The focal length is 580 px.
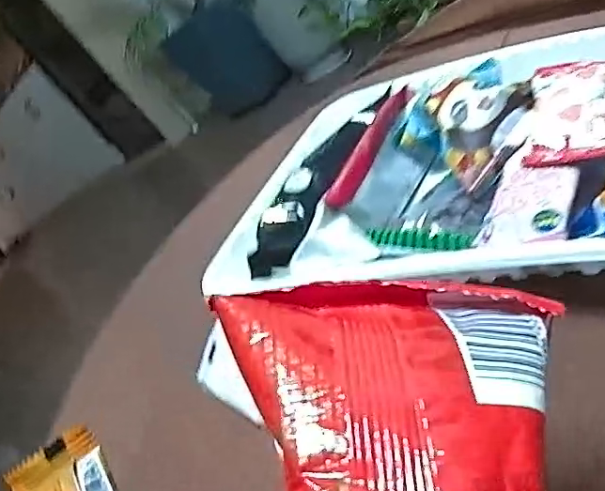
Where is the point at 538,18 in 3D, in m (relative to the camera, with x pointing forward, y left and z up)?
(0.421, -0.177, 0.196)

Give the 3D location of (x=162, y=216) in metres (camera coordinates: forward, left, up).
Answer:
(2.402, 0.588, 0.142)

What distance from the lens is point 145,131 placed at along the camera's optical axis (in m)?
3.26

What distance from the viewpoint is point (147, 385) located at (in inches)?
14.32

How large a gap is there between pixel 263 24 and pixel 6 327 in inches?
91.05

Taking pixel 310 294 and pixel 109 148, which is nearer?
pixel 310 294

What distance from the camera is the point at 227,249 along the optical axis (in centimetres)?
33.0

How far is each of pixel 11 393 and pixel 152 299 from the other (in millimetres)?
2367

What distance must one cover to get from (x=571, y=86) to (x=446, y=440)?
0.23 meters

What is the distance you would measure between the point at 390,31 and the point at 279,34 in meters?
0.46

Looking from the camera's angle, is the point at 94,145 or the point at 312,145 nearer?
the point at 312,145

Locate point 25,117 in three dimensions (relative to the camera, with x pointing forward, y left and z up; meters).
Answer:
(3.556, 1.885, 0.958)

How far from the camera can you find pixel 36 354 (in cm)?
244.3

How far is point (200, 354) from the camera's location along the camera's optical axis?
346mm

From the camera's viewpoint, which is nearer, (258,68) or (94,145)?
(258,68)

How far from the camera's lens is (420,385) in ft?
0.28

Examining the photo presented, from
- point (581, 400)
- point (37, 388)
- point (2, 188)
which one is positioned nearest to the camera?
point (581, 400)

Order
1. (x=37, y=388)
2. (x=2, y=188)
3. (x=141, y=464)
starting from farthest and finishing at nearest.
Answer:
(x=2, y=188)
(x=37, y=388)
(x=141, y=464)

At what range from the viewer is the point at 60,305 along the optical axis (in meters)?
2.62

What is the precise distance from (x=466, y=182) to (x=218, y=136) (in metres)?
2.54

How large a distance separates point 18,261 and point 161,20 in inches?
96.87

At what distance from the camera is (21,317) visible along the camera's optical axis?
3.07 m

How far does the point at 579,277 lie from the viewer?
0.21 meters
